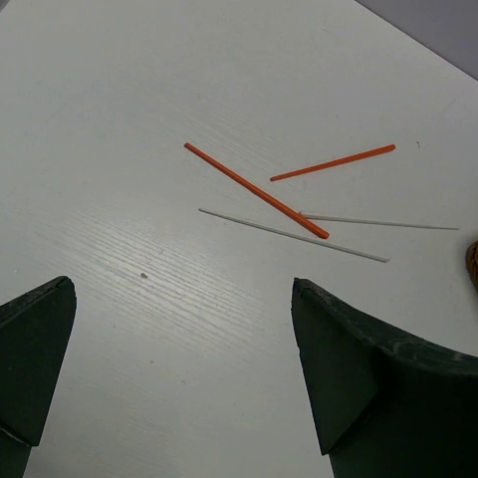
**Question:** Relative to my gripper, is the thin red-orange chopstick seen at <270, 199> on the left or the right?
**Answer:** Easy: right.

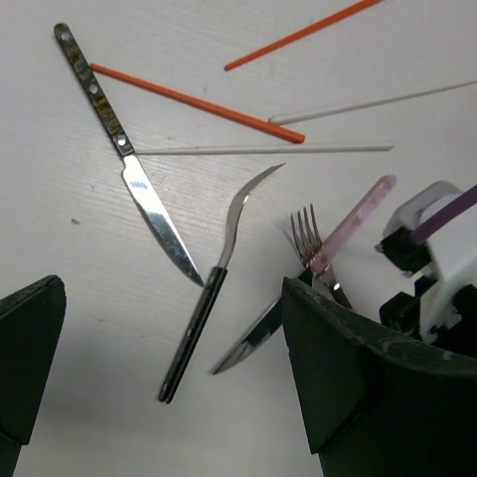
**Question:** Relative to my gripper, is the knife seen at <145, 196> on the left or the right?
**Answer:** Easy: left.

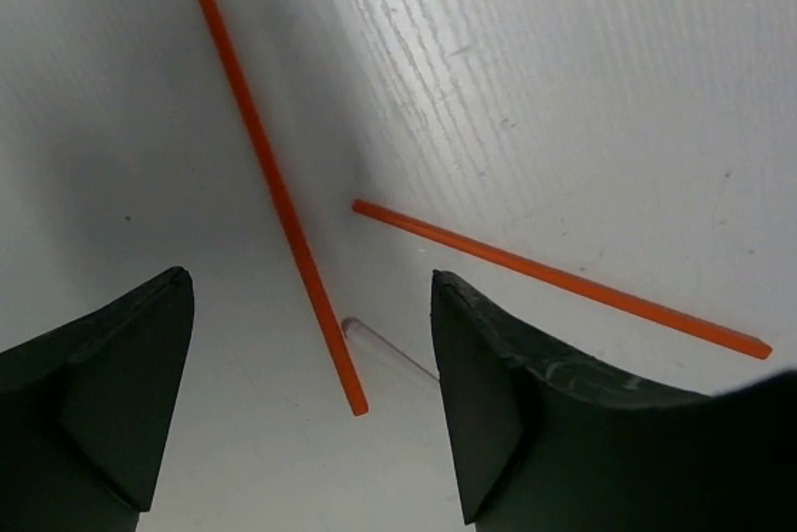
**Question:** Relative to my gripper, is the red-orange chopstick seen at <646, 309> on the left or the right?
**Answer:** Easy: right.

